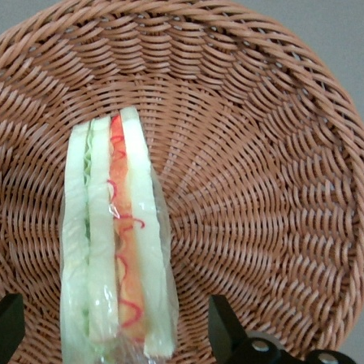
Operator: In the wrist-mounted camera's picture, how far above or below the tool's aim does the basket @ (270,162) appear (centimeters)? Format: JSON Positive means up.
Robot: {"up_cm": 6.7}
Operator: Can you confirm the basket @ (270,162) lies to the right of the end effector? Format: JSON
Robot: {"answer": true}
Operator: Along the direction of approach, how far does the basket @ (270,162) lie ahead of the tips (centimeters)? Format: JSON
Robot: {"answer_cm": 7.8}
